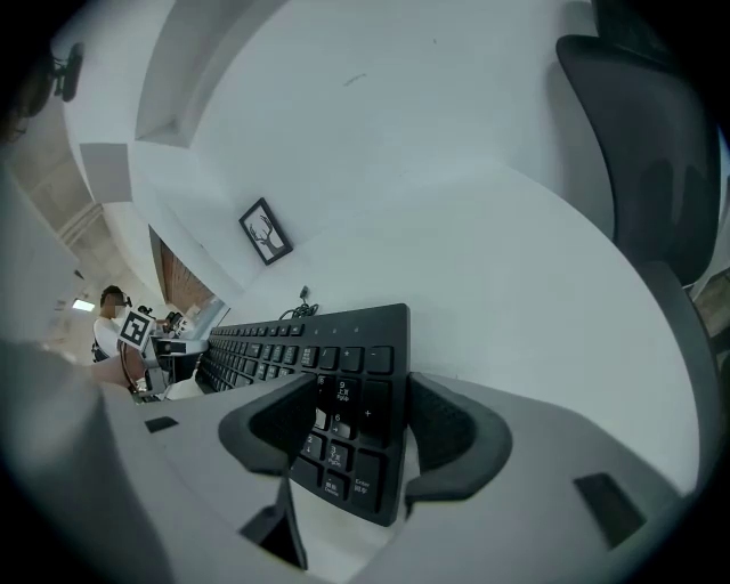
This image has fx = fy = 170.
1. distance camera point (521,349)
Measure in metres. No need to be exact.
about 0.08 metres
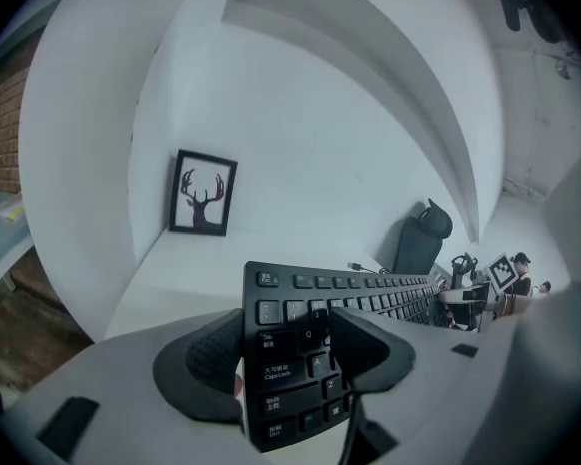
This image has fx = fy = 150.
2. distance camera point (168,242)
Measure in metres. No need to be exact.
about 0.29 metres
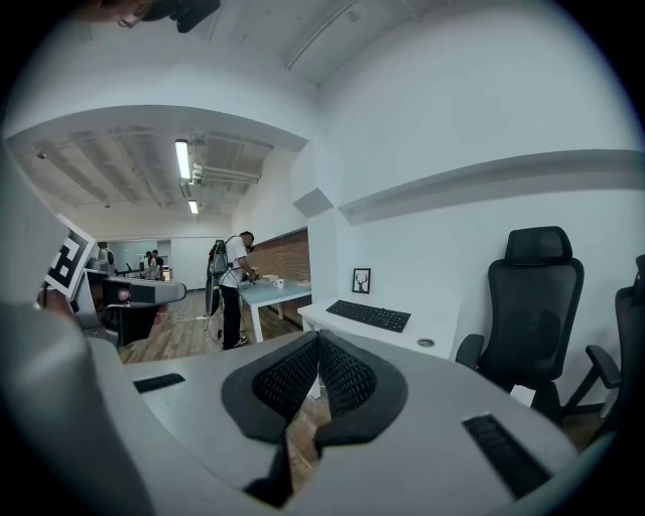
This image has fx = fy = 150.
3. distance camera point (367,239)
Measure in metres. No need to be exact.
about 1.20 metres
